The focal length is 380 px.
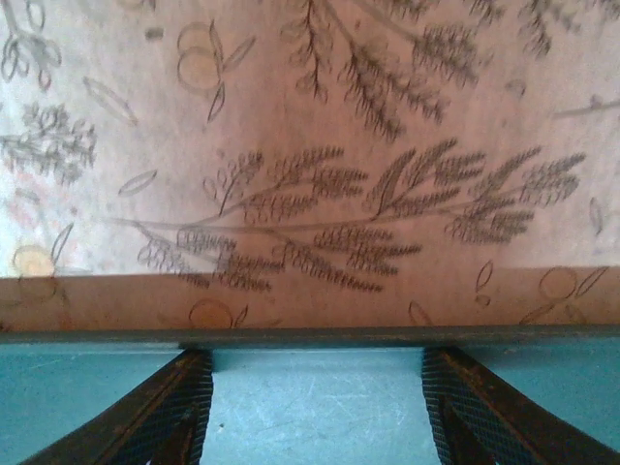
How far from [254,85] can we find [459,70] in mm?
44

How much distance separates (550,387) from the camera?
99mm

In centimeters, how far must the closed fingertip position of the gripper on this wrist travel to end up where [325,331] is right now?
0.8

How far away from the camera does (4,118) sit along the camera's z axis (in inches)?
3.39

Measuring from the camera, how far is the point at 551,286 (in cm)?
9.3

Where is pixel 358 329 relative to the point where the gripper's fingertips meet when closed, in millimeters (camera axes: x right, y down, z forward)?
(10, -8, 1)

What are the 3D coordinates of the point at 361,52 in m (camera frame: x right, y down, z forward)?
(0.011, -0.039, 0.079)

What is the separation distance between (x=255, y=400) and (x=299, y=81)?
8.3 centimetres

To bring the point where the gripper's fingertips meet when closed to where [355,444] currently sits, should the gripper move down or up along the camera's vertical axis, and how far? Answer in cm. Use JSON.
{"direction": "down", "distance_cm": 2.7}

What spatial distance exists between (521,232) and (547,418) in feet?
0.14

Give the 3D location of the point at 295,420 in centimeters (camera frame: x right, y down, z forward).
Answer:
(-0.4, 5.2, 10.5)

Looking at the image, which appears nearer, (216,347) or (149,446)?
(149,446)

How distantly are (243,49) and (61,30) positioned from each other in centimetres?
4.0

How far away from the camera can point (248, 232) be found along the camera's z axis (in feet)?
0.30

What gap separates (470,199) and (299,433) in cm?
7.8

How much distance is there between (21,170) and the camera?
0.294 ft

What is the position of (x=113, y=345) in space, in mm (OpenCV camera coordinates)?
(-52, 28, 98)

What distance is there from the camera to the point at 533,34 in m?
0.08

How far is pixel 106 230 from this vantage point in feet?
0.30

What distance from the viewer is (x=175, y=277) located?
0.315 ft

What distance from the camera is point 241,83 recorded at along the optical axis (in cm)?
8.2

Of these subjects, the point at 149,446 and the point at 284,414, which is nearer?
the point at 149,446

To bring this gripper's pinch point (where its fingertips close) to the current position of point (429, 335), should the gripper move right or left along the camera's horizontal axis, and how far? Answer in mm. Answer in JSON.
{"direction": "right", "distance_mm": 28}

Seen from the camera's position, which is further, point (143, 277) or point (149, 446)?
point (143, 277)

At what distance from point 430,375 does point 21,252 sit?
0.11 metres
